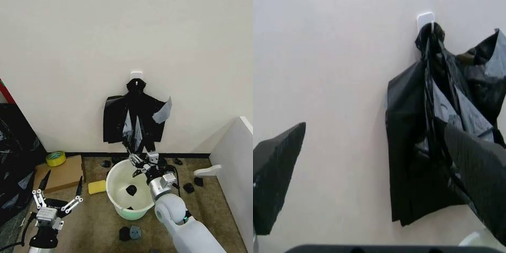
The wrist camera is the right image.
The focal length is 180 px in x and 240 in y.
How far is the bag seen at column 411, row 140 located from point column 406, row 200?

~0.129 m

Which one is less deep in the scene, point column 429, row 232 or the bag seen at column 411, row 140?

Closer: the bag seen at column 411, row 140

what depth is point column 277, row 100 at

0.459 m from the camera.

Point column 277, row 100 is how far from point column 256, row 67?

Around 0.084 m, point to point.

